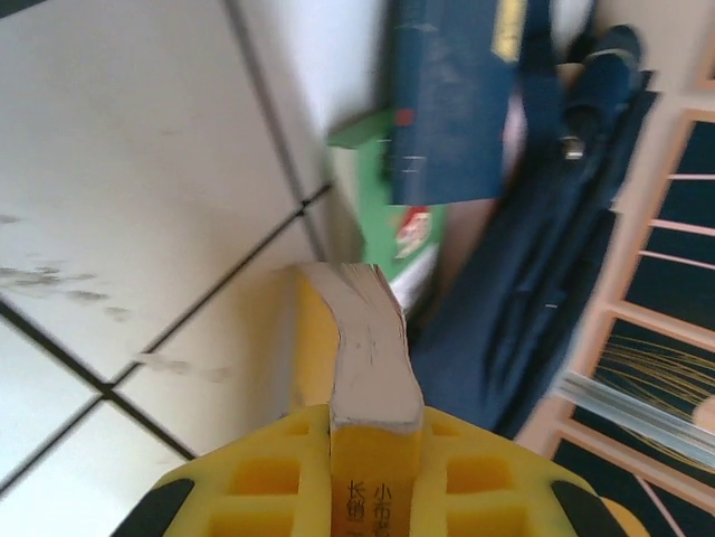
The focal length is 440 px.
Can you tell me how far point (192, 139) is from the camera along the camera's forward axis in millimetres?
137

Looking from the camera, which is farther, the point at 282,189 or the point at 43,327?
the point at 282,189

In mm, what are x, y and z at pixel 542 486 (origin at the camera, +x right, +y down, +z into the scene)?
(27, 31, 62)

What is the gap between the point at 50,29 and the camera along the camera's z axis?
10.0cm

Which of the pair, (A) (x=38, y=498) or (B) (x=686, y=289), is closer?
(A) (x=38, y=498)

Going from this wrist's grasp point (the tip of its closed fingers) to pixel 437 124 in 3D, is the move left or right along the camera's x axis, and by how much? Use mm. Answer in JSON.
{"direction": "right", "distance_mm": 34}

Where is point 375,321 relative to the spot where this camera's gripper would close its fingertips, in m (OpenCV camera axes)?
(0.003, -0.023, 0.006)

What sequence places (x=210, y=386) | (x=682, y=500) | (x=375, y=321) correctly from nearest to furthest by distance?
(x=375, y=321) < (x=210, y=386) < (x=682, y=500)

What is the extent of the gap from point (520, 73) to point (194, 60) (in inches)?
8.08

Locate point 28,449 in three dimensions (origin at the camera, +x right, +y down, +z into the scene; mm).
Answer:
(-97, 53, 129)

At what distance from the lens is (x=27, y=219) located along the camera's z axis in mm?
109

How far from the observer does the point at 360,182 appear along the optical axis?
185 mm

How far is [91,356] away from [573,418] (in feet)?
3.033

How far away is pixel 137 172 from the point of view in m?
0.127

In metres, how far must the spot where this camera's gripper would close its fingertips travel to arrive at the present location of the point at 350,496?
0.025

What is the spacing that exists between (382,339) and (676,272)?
657 mm

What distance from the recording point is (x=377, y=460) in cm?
6.7

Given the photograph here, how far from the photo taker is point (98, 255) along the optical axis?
0.414 ft

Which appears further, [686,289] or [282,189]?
[686,289]

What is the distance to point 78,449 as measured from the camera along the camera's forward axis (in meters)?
0.143

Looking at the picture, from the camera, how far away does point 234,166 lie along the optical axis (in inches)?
6.03

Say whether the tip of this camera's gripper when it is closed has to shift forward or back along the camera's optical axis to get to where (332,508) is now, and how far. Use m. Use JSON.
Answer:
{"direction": "back", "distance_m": 0.025}

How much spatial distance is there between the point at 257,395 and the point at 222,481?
0.490 feet

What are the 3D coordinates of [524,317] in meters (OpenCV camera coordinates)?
(0.100, 0.027, 0.260)

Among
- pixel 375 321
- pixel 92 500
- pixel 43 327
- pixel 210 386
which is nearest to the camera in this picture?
pixel 375 321

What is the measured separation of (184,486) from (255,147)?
0.399ft
